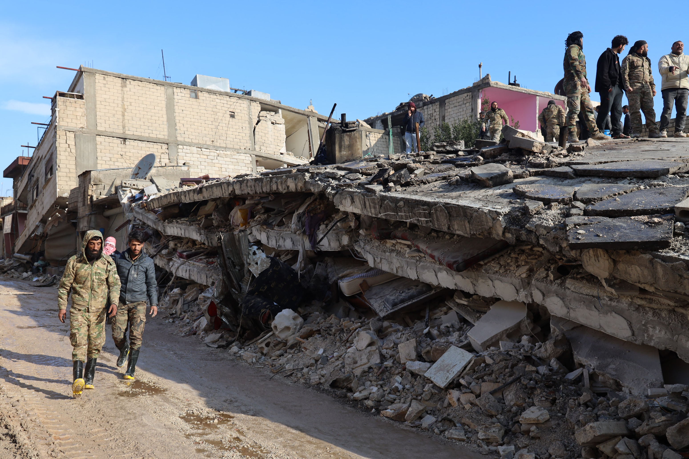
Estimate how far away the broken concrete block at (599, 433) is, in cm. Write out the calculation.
Edges: (576, 439), (626, 424)
Real size ≈ 31.1 cm
Size in pixels = √((626 - 576)² + (439 - 424)²) = 52 px
Focal length ≈ 500 px
Distance from the camera = focal length · real size / size in pixels = 500 · 31.1 / 52 = 299.0 cm
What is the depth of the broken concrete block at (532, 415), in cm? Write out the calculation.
Edges: (519, 417), (549, 416)
Real size ≈ 20.3 cm
Size in pixels = √((549 - 519)² + (417 - 416)²) = 30 px
Distance from the camera = focal length · real size / size in pixels = 500 · 20.3 / 30 = 338.3 cm
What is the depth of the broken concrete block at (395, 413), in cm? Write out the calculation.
Edges: (380, 411), (407, 412)
Real size ≈ 21.7 cm
Size in pixels = √((407 - 380)² + (412 - 411)²) = 27 px
Distance from the camera = focal length · real size / size in pixels = 500 · 21.7 / 27 = 401.9 cm
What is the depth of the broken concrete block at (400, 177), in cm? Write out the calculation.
Edges: (388, 182), (407, 170)
Real size ≈ 26.4 cm
Size in pixels = √((407 - 388)² + (182 - 170)²) = 22 px
Distance from the camera = focal length · real size / size in pixels = 500 · 26.4 / 22 = 600.0 cm
